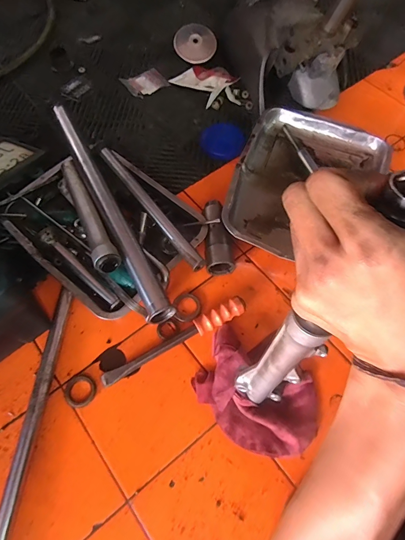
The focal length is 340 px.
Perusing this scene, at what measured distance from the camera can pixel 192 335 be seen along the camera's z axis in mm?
583

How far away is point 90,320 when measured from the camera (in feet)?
1.992

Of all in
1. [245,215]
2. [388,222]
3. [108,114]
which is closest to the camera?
[388,222]

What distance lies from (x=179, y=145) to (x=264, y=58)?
0.271 metres

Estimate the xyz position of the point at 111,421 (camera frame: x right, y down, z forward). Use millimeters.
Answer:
(-143, 238, 529)

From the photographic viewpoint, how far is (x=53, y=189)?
0.716m

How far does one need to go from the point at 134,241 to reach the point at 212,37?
667 mm

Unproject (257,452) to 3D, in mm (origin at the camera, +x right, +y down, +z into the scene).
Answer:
(82, 273, 506)

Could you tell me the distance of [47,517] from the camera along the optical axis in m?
0.468

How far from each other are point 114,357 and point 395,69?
1.021m

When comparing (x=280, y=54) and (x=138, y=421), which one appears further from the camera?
(x=280, y=54)

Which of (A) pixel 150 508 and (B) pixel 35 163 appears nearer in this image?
(A) pixel 150 508

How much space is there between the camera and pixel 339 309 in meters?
0.183

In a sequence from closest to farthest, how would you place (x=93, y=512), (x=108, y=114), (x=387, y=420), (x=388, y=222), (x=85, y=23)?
(x=388, y=222) → (x=387, y=420) → (x=93, y=512) → (x=108, y=114) → (x=85, y=23)

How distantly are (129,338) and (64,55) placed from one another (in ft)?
2.664

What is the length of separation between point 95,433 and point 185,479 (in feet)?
0.500

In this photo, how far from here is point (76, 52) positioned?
0.922 m

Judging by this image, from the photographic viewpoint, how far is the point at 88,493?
0.485m

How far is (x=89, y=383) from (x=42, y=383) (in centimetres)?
7.0

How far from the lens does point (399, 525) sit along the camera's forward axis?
6.86 inches

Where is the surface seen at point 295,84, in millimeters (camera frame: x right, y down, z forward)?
(215, -427, 776)

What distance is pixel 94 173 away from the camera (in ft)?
2.143
